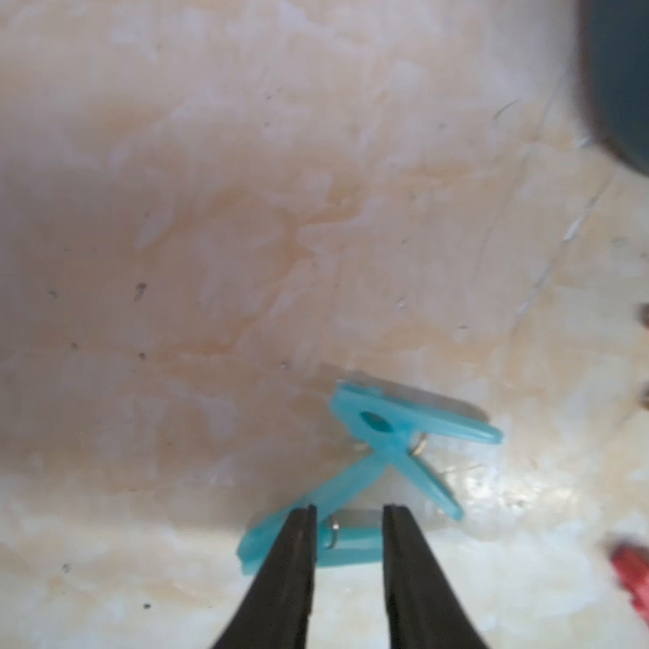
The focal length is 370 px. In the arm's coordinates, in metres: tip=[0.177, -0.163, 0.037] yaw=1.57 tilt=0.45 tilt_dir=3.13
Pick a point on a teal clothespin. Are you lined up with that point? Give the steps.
Teal clothespin: at (382, 420)
Spot straight below the gripper: (346, 476)
Error right in the picture: about 0.012 m
Error up in the picture: about 0.020 m
Picture right, in the arm's axes = (cos(yaw), sin(yaw)) = (cos(1.57), sin(1.57)) = (0.001, 1.000)
Picture up, in the arm's axes = (-sin(yaw), cos(yaw)) = (-1.000, 0.001)
Move = error right * picture right + error up * picture up = 0.012 * (0.001, 1.000) + 0.020 * (-1.000, 0.001) = (-0.020, 0.012) m
Target = tip + move = (0.177, -0.163) + (-0.020, 0.012) = (0.157, -0.151) m
Distance to move = sqrt((-0.020)^2 + 0.012^2) = 0.023 m
Lined up (within 0.02 m)? 0.023 >= 0.02, so no
